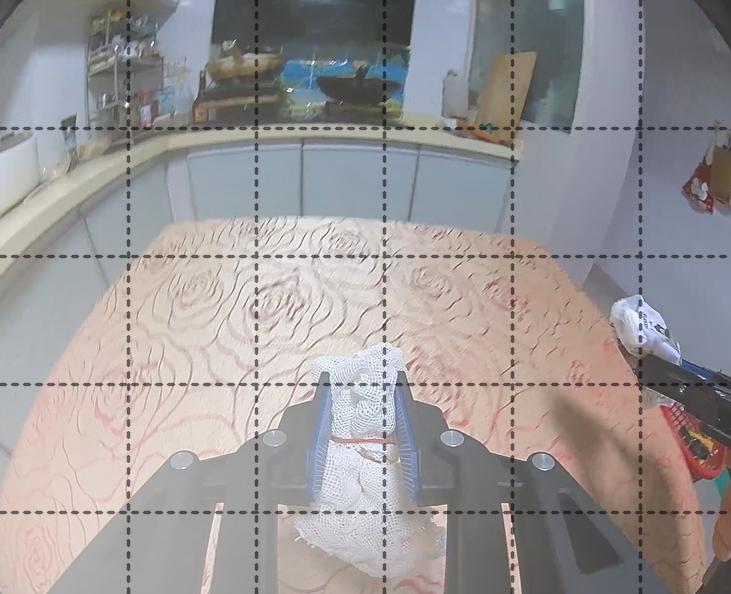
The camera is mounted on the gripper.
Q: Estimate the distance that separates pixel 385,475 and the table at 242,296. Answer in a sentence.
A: I get 10.0 inches.
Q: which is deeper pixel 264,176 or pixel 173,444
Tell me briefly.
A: Farther: pixel 264,176
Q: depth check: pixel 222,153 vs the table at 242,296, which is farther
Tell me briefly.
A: Pixel 222,153.
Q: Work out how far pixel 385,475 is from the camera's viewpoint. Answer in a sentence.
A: I'd estimate 3.4 inches.
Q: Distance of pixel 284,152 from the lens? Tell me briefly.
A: About 32.0 inches.
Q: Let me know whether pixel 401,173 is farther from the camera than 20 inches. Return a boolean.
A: true
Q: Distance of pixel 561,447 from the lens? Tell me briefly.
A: Roughly 7.1 inches.
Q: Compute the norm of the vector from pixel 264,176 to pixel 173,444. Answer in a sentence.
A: I'd say 33.4 inches.
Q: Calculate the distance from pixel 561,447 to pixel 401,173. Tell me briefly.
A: About 35.3 inches, straight-line.
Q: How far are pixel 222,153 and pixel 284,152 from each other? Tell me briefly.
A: Just about 7.6 inches.
